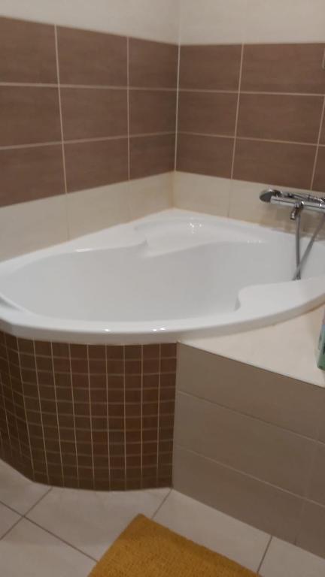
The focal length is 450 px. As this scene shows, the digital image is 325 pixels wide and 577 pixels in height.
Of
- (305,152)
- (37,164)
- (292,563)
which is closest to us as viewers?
(292,563)

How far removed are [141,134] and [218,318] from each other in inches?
43.4

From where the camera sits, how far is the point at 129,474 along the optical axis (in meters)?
1.41

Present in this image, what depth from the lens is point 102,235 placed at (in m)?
1.93

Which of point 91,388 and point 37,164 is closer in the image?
point 91,388

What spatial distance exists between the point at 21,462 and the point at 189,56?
1838 millimetres

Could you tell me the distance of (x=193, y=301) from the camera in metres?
2.08

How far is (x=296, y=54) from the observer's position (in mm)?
1809

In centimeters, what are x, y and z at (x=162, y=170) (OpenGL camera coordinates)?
(0, 59, -223)

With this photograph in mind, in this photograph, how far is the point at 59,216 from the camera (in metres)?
1.75

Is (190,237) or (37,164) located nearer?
(37,164)

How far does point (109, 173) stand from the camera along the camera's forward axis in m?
1.91

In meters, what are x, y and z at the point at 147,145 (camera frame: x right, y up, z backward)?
(-0.07, 0.66, -2.08)

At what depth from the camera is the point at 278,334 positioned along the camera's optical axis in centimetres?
129

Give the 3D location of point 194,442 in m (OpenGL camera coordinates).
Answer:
(0.09, -0.46, -1.34)

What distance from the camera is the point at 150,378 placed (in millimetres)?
1270

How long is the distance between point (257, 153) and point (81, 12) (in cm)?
92

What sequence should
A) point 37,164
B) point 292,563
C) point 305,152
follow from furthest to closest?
1. point 305,152
2. point 37,164
3. point 292,563

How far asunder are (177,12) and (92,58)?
2.02 ft

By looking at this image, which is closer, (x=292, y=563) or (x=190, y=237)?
(x=292, y=563)

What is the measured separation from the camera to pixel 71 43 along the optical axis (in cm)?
158

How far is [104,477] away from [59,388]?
1.15 feet

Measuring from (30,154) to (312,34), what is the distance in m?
1.18
